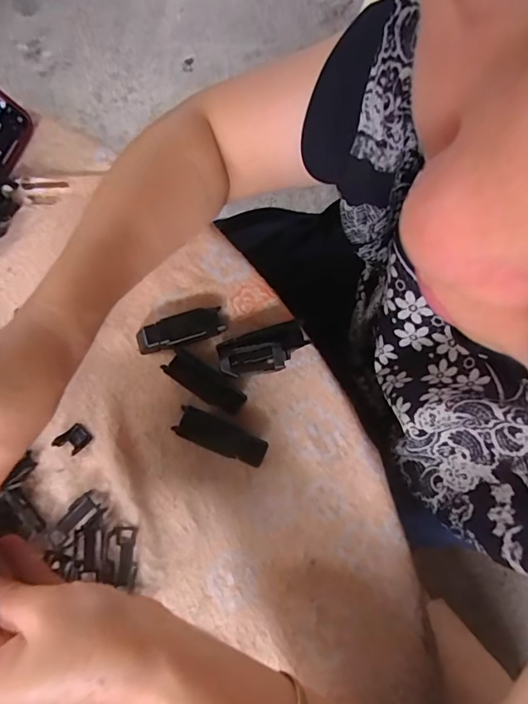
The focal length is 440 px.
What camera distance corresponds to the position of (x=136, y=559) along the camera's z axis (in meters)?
0.297

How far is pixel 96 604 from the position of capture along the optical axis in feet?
0.672

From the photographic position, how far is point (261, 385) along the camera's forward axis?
326 millimetres

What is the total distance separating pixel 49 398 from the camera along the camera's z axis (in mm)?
230

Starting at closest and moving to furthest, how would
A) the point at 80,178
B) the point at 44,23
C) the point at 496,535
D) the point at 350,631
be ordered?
1. the point at 496,535
2. the point at 350,631
3. the point at 80,178
4. the point at 44,23

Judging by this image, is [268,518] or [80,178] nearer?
[268,518]

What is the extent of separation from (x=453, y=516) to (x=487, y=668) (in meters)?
0.857

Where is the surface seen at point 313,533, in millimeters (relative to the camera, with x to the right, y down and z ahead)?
(34, 125, 300)

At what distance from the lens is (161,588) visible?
29.5 centimetres

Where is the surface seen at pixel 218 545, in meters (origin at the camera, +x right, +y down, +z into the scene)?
(-0.031, 0.133, 0.301)

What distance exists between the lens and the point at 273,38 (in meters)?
1.421

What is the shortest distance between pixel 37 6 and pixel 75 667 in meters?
1.682

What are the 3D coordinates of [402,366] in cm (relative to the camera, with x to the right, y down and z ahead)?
(10.9, 1.2, 34.1)

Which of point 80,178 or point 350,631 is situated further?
point 80,178

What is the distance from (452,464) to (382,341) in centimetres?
10.3

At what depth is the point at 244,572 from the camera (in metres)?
0.296

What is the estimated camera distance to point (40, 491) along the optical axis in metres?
0.314

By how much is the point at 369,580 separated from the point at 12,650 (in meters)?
0.210

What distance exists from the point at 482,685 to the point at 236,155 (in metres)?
1.067

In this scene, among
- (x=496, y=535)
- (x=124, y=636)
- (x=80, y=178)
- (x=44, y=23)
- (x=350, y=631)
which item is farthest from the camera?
(x=44, y=23)

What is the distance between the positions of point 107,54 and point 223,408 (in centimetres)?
139.5

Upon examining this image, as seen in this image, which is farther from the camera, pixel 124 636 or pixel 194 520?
pixel 194 520

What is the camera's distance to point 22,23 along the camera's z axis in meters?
1.264
